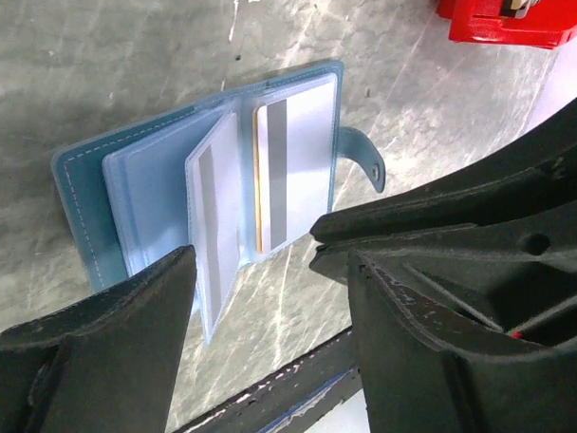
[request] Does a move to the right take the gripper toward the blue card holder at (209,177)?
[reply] no
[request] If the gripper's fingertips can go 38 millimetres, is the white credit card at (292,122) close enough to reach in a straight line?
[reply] no
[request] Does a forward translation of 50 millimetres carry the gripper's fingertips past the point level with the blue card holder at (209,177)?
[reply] yes
